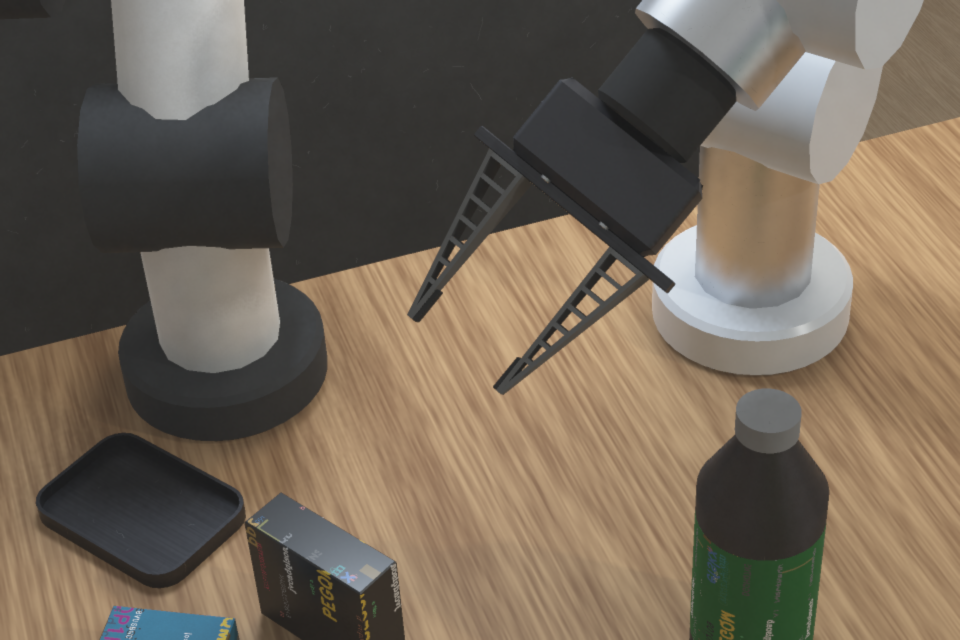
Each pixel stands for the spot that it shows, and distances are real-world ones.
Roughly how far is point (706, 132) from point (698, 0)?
60 mm

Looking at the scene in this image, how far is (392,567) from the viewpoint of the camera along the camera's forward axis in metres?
0.898

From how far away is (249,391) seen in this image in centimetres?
105.5

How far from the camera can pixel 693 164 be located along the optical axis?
1722mm

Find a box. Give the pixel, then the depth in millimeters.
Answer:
[321,576], 900 millimeters

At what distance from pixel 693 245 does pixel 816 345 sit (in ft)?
0.347

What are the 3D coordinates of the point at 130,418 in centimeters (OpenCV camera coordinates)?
(-21.2, 6.0, 109.4)

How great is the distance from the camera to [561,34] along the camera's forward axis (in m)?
1.579

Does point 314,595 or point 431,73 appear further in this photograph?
point 431,73

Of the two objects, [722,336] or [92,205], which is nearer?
[92,205]

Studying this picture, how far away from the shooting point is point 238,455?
106.5 centimetres

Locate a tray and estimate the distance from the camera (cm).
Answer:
(141, 509), 103.0 cm

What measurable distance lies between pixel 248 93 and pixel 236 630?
289 millimetres

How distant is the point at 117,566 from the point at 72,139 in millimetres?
575

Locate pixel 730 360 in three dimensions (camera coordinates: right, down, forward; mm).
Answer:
(151, 24, 1089)

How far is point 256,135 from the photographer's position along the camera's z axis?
96.9 centimetres

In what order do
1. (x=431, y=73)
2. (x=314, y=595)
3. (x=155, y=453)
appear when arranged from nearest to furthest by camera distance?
(x=314, y=595)
(x=155, y=453)
(x=431, y=73)

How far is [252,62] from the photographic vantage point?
149.2cm

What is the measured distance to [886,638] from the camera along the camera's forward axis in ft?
3.079
